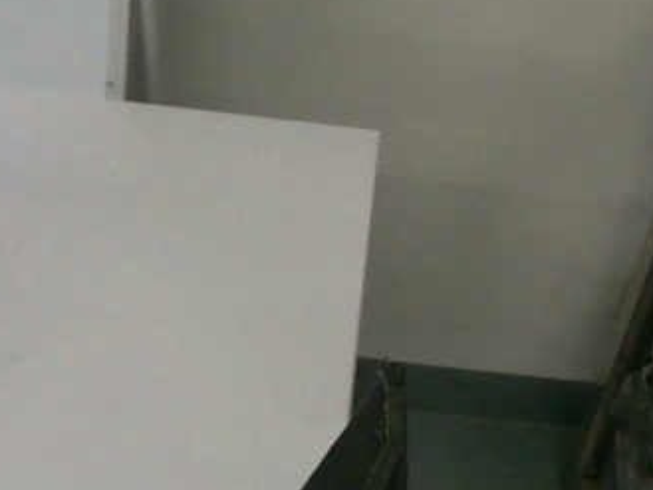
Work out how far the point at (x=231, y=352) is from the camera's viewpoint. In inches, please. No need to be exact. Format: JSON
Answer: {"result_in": 20}
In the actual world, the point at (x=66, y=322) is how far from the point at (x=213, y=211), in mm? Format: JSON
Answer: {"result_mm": 152}
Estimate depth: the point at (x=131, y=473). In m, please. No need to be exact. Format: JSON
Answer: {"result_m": 0.44}
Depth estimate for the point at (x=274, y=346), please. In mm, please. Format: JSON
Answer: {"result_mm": 523}
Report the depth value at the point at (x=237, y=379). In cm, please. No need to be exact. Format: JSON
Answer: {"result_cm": 50}
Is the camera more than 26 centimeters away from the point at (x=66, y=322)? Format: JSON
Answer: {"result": true}
